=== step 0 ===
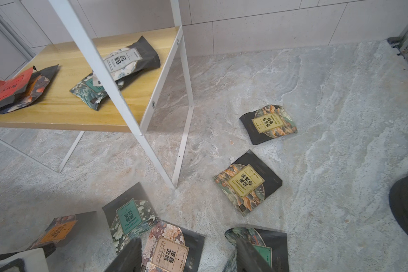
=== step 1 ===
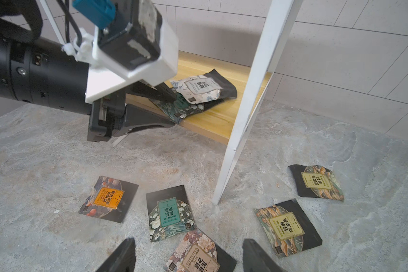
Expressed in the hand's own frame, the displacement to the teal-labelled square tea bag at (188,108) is 0.002 meters to the left, 0.038 meters up and 0.172 meters forward.
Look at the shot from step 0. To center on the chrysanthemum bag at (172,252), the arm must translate left.
